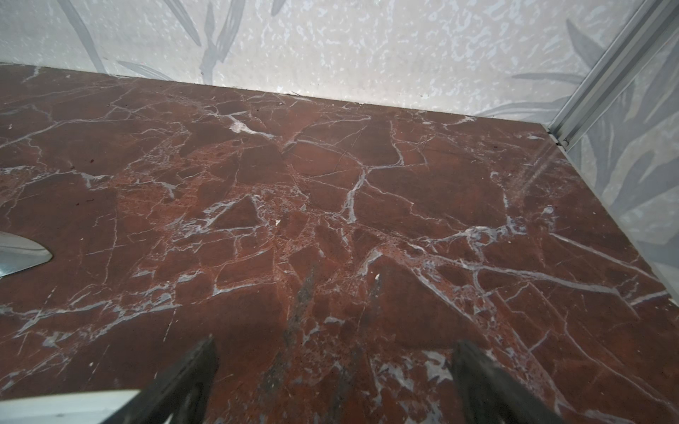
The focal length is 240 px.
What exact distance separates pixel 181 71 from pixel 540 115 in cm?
61.4

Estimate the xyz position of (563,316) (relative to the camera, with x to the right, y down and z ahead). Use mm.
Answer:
(181, 74, 185)

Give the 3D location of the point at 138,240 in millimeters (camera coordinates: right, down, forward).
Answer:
(-168, 22, 209)

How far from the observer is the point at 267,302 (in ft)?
0.59

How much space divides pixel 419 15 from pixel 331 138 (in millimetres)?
203

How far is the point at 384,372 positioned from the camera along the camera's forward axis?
156mm

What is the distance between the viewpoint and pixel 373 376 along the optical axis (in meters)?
0.15

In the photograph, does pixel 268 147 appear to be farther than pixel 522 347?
Yes

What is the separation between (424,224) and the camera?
9.20 inches

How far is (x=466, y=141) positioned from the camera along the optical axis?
32.6 centimetres

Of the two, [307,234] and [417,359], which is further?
[307,234]

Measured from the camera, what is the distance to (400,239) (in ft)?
0.73

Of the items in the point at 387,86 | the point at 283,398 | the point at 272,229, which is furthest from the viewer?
the point at 387,86

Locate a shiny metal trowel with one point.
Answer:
(22, 253)

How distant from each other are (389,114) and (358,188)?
0.16 m

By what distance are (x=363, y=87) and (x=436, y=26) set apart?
124mm

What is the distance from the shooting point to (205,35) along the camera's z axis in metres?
0.38

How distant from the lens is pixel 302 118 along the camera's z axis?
34.2 cm
